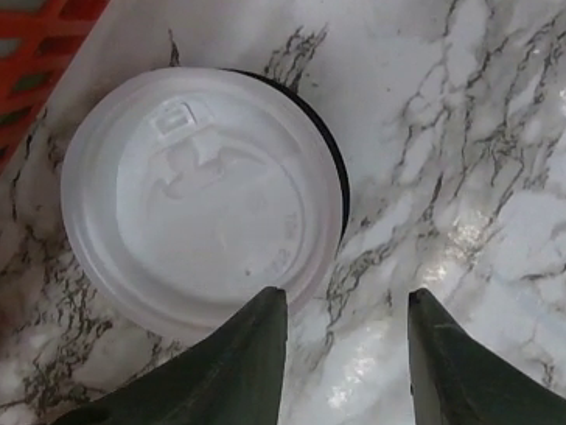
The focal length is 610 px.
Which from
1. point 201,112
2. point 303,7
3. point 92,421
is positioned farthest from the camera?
point 303,7

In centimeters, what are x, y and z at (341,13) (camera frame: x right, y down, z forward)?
(2.2, -7.5, 23.1)

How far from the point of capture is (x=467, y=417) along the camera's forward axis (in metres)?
0.067

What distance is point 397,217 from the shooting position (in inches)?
9.89

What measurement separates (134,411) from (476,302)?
20.9 cm

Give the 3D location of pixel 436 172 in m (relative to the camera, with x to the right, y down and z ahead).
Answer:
(0.063, -0.017, 0.244)

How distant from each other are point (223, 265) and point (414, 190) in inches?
3.32

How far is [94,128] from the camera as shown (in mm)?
207

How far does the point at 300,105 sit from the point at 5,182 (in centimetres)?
12.6

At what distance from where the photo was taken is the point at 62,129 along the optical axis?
25.4 cm

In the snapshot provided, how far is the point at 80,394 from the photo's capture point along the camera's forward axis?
0.286 meters

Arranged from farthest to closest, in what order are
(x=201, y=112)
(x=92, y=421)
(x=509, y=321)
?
(x=509, y=321)
(x=201, y=112)
(x=92, y=421)

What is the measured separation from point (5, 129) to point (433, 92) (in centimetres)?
15.2

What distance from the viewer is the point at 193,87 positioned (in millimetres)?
202

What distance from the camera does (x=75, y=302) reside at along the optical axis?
0.898 feet

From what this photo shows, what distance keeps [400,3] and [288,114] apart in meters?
0.069

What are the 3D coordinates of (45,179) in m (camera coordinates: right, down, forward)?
(-0.094, -0.013, 0.260)

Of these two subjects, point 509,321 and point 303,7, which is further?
point 509,321

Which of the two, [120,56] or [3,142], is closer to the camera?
[3,142]

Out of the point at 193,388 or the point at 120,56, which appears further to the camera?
the point at 120,56

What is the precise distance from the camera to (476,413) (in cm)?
6.9

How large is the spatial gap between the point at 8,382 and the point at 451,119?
0.738 feet

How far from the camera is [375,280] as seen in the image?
26.0cm
